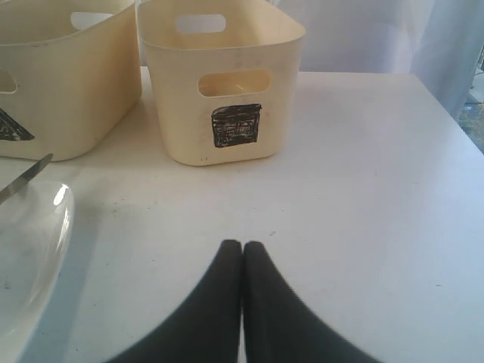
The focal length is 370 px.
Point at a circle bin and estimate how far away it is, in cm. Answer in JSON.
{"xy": [224, 81], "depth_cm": 62.9}
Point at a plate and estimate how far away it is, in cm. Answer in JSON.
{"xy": [35, 215], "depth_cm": 37.5}
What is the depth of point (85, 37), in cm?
40.0
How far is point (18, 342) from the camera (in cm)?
26.6
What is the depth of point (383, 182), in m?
0.425
